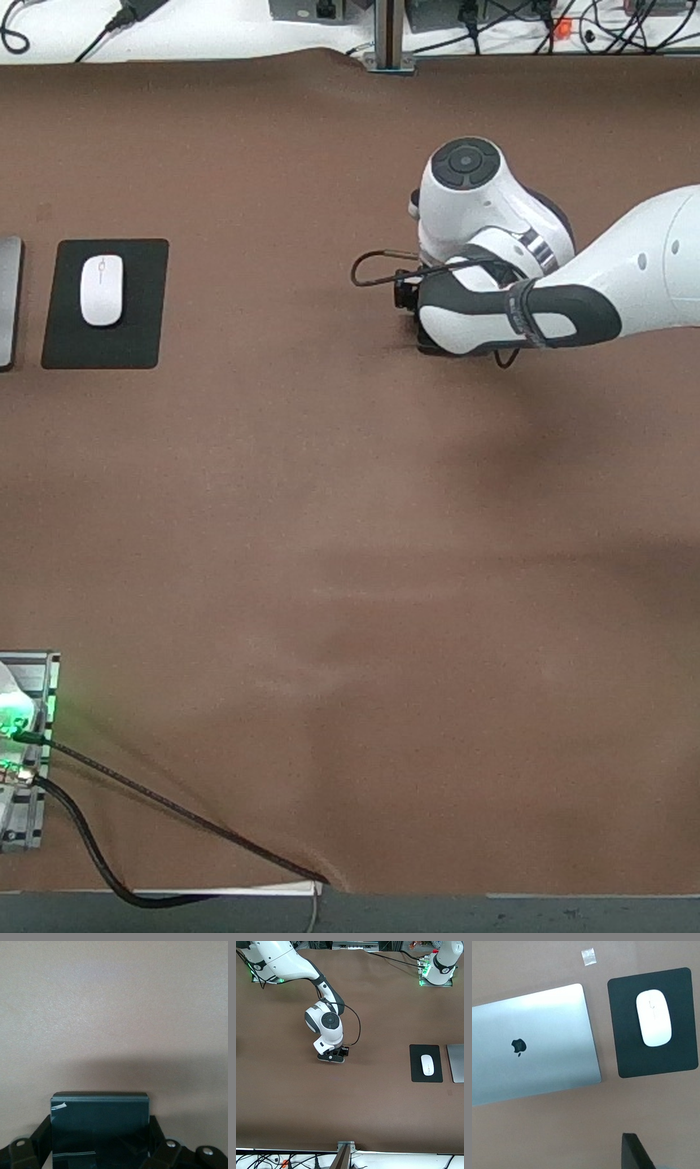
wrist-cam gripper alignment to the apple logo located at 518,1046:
2.9 inches to the left, 0.1 inches up.
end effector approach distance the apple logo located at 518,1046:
16.3 inches.
